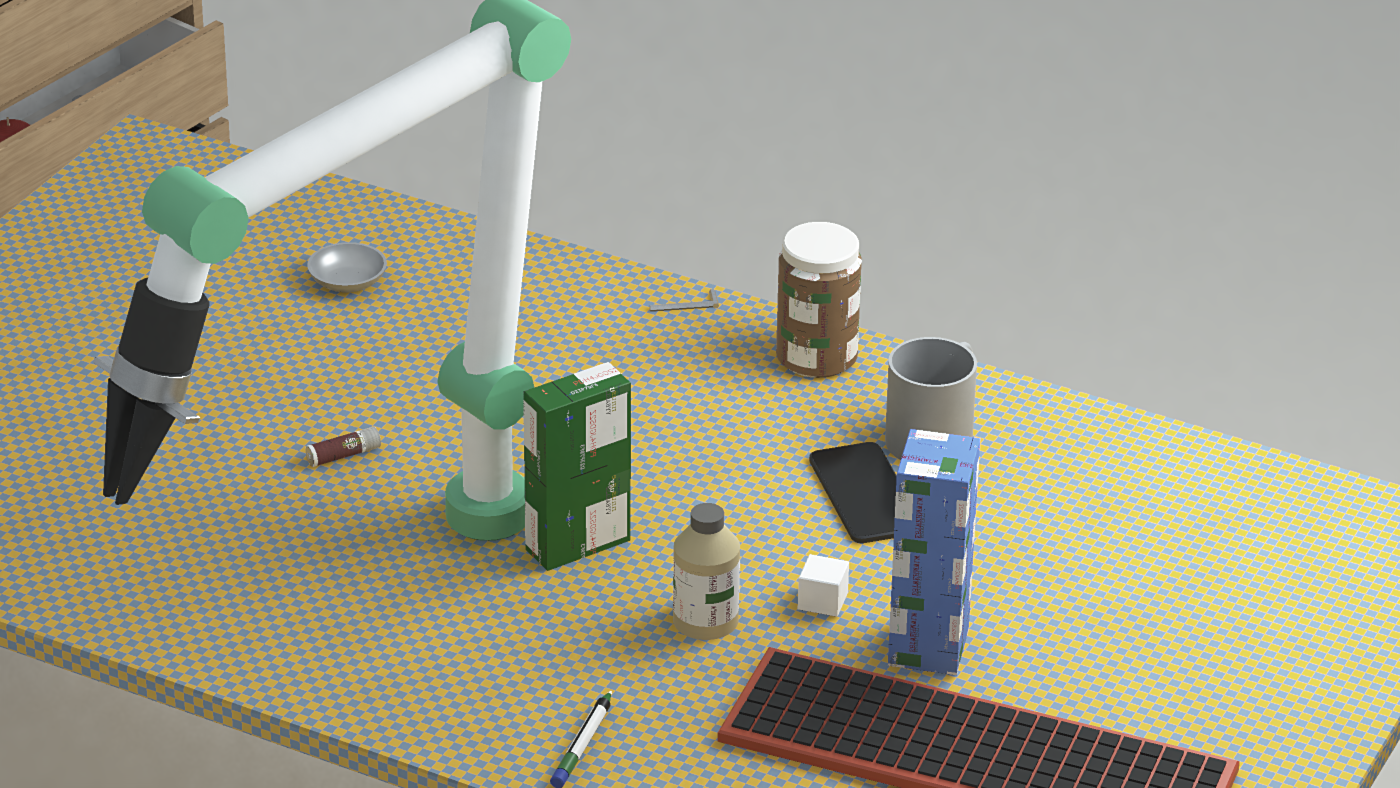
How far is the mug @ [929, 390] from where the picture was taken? 4.0 m
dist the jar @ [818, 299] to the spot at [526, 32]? 0.6 m
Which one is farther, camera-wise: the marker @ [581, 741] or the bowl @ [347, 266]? The bowl
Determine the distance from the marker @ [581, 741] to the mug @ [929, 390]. 0.5 m
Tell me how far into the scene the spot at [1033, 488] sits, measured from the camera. 4.1 m
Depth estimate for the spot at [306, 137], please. 3.6 m
